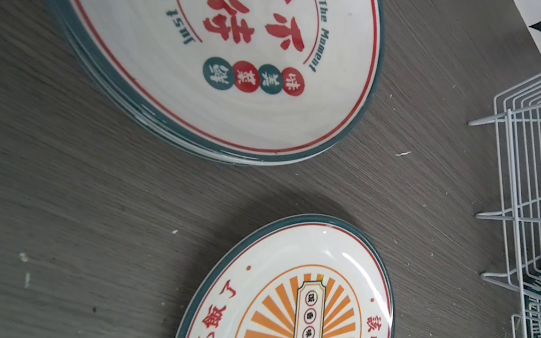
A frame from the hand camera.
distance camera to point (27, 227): 19.2 cm
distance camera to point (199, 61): 20.0 cm
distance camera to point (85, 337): 19.5 cm
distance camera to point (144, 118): 17.9 cm
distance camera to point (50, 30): 20.5 cm
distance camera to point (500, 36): 41.1 cm
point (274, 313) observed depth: 21.6 cm
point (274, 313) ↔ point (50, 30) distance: 19.7 cm
